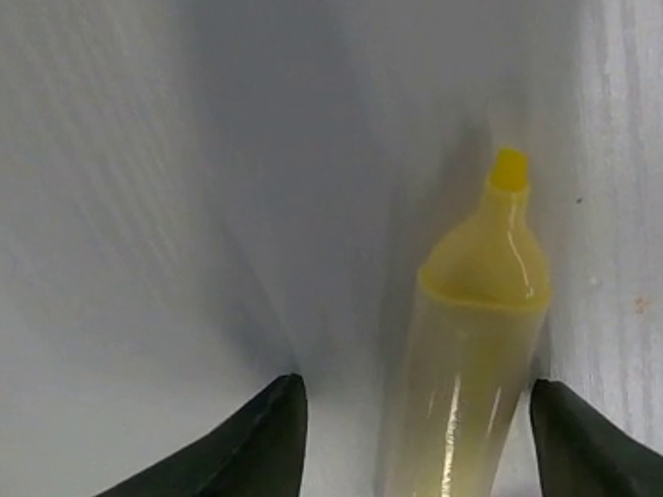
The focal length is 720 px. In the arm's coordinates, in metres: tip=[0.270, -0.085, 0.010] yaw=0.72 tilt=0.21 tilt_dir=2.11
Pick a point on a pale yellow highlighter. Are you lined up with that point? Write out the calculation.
Pale yellow highlighter: at (483, 282)
Spot straight below the gripper: (426, 396)
Gap right in the image: about 0.010 m
Gap up in the image: about 0.037 m
Image right, in the arm's axes = (cos(yaw), sin(yaw)) = (cos(0.72), sin(0.72)) = (0.752, 0.659)
Image up, in the arm's axes = (-sin(yaw), cos(yaw)) = (-0.659, 0.752)
Move = gap right * image right + gap up * image up = 0.010 * (0.752, 0.659) + 0.037 * (-0.659, 0.752) = (-0.017, 0.034) m
Goal = tip + move = (0.270, -0.085) + (-0.017, 0.034) = (0.253, -0.051) m
Distance to move = sqrt((-0.017)^2 + 0.034^2) = 0.038 m
Lined up (within 0.02 m)? 0.038 >= 0.02, so no
